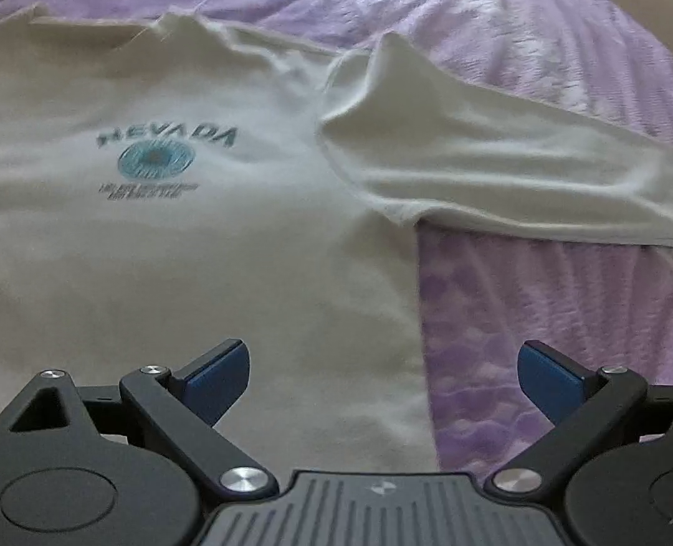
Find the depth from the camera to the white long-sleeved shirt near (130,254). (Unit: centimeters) 21.5 centimeters.
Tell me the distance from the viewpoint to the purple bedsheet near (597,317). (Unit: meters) 0.225 meters.
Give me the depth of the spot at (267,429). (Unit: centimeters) 17.8 centimeters.
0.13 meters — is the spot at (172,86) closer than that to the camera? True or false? False.
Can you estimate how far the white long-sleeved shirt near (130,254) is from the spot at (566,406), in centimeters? 19.9 centimeters.
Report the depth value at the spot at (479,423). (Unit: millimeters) 187 millimeters.
